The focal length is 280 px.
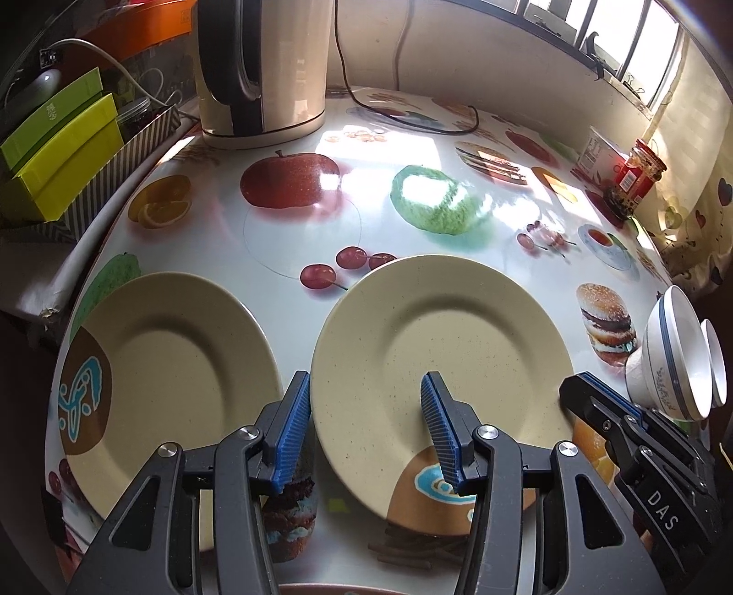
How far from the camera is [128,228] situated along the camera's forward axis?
6.53 inches

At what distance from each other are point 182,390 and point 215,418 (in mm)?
23

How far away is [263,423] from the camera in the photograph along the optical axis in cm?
8.3

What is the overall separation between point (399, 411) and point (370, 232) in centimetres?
11.8

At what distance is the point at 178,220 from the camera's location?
0.174 metres

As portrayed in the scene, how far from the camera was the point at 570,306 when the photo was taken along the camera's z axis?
0.595 feet

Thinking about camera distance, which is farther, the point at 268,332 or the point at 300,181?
the point at 300,181

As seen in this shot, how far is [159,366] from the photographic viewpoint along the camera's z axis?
11.7 centimetres

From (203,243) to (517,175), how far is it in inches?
12.85

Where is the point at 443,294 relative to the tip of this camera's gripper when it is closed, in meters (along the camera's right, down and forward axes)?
(0.044, -0.042, 0.021)

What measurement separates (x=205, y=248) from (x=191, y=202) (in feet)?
0.197

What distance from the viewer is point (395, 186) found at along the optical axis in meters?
0.217

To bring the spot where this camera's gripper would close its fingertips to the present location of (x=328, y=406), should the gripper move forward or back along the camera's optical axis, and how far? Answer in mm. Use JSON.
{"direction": "back", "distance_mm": 19}

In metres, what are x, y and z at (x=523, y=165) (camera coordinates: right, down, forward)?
(0.206, -0.184, 0.289)

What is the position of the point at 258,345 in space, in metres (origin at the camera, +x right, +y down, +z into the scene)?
(-0.049, 0.017, 0.122)

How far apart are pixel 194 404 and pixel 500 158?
0.384 meters

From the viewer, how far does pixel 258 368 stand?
11.8 centimetres

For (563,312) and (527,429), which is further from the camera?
(563,312)

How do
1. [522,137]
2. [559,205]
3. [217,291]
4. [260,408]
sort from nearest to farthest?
[260,408], [217,291], [559,205], [522,137]

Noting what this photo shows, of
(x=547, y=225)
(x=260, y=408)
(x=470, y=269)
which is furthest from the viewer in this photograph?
(x=547, y=225)

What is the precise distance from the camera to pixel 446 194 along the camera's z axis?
0.726 ft

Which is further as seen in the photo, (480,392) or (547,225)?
(547,225)

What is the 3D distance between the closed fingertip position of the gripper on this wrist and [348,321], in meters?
0.029

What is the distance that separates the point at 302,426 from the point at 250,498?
4.7cm

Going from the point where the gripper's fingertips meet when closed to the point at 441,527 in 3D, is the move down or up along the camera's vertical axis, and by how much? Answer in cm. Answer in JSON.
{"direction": "down", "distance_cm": 5.8}

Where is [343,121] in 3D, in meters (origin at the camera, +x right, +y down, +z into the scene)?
(-0.025, -0.216, 0.274)

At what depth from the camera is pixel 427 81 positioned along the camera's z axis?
0.377 metres
